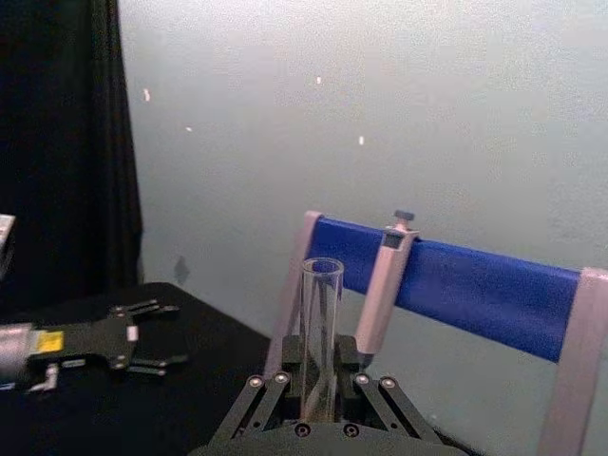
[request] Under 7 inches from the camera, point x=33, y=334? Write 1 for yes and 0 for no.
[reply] 0
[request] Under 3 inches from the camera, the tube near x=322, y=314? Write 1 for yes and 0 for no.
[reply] 0
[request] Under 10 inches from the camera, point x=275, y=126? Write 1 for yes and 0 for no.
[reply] 0
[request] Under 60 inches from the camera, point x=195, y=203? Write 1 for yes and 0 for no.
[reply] 1
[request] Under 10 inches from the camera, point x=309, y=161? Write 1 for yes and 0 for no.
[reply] 0
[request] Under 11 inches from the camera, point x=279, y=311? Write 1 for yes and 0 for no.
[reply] 0
